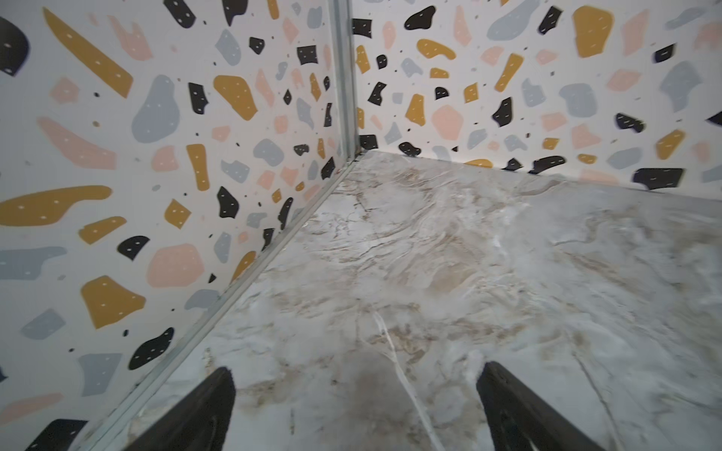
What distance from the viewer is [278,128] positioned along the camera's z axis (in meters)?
0.392

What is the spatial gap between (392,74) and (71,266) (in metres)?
0.505

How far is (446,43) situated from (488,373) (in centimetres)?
47.8

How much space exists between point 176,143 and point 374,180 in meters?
0.290

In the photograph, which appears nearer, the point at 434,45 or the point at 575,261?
the point at 575,261

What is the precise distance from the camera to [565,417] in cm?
19.1

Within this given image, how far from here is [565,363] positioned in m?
0.218

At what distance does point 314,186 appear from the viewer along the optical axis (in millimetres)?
512

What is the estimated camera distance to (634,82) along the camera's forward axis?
350mm

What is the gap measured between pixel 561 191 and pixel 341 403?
0.426m

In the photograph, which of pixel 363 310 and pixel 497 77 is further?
pixel 497 77

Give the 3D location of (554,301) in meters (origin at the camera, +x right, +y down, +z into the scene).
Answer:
(0.204, 0.063, 0.261)

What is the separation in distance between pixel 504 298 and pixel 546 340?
0.048 m

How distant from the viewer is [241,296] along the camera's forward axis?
29.4 cm

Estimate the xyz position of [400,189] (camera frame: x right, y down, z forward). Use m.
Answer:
(0.074, -0.072, 0.427)

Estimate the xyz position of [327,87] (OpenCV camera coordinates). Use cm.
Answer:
(-5.6, -26.2, 47.9)

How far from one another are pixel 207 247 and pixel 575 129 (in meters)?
0.577

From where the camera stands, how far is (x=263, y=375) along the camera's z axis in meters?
0.229

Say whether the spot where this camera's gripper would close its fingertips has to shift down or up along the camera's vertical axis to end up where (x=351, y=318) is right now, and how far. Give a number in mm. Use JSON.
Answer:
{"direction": "down", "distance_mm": 29}

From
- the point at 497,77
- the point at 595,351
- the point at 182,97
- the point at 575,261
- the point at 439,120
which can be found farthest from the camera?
the point at 439,120

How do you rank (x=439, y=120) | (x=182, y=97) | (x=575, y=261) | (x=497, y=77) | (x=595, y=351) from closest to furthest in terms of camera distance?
(x=595, y=351) → (x=182, y=97) → (x=575, y=261) → (x=497, y=77) → (x=439, y=120)

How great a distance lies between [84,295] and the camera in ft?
0.732

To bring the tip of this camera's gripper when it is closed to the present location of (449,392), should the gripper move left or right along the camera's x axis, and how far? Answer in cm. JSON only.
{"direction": "right", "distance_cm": 7.7}

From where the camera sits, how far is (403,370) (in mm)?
224

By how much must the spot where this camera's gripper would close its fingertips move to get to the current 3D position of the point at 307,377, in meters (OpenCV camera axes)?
(-0.044, 0.067, 0.131)

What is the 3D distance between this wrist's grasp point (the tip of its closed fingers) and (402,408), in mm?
140

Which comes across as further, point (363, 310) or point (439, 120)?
point (439, 120)
